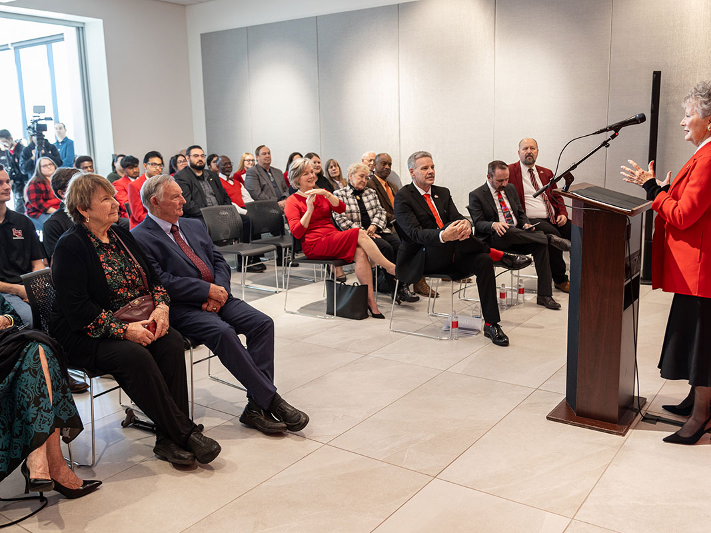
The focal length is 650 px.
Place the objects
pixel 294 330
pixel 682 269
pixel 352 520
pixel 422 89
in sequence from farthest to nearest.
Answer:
pixel 422 89
pixel 294 330
pixel 682 269
pixel 352 520

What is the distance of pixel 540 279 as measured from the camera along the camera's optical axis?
5771 mm

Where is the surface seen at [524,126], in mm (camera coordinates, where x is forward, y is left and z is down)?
(7675, -1987, -1653)

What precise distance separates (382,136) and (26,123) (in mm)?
5129

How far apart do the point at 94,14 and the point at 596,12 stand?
6.68 metres

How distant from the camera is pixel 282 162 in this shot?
981cm

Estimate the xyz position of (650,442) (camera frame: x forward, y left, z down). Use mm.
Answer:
(3086, -1394, 831)

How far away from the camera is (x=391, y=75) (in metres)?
8.60

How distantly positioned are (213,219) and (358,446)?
3705mm

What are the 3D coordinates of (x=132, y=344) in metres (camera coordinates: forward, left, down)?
(2.94, 1.01, 0.36)

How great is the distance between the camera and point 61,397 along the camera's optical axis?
2646 millimetres

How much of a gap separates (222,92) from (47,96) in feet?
8.40

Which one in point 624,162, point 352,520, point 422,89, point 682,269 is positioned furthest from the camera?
point 422,89

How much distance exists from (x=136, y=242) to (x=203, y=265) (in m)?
0.43

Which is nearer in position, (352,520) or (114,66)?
(352,520)

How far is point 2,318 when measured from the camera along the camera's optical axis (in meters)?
2.78

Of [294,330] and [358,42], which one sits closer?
[294,330]

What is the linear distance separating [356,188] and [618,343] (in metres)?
3.28

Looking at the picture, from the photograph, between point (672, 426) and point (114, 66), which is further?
point (114, 66)

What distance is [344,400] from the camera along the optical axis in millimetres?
3705

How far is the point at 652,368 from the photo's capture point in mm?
4120

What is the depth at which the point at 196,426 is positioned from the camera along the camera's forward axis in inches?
121

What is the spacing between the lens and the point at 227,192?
27.3 feet
